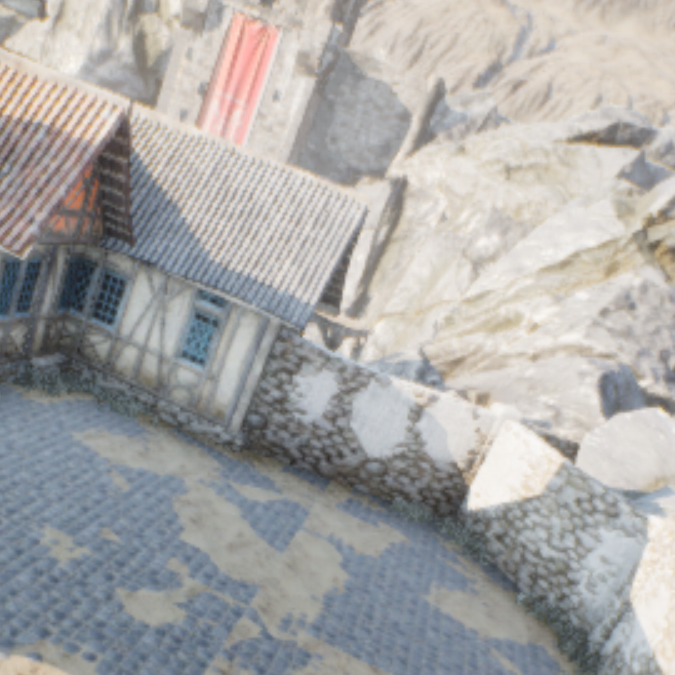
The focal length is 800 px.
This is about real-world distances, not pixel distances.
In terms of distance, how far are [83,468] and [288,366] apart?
20.4 ft

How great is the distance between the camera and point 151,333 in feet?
64.1

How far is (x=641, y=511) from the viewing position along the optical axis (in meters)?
16.4

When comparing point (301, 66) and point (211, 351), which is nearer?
point (211, 351)

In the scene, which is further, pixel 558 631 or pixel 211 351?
pixel 211 351

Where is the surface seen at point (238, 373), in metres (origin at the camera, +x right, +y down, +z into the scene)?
(-2.42, 0.96, 19.29)

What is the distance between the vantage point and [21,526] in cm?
1179

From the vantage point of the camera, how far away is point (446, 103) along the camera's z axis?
56.1m

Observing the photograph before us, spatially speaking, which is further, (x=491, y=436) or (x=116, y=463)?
(x=491, y=436)

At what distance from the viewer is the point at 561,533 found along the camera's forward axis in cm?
1773

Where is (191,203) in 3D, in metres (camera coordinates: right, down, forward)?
(-3.58, -3.01, 19.97)

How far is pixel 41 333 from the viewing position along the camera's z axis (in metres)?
18.8

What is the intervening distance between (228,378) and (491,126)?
39.0 meters

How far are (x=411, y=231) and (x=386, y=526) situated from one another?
33855 millimetres

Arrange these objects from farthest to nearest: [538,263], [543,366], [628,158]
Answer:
[628,158] → [538,263] → [543,366]

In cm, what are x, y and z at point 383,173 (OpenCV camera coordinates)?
(256, -961, 5437)

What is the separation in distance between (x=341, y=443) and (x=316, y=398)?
1.33 meters

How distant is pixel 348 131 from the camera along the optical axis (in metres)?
54.7

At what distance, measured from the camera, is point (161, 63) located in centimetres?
5504

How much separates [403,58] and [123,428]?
7636 centimetres

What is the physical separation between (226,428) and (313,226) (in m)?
5.21

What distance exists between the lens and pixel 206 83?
5289 cm

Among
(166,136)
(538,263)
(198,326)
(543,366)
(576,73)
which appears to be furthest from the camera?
(576,73)
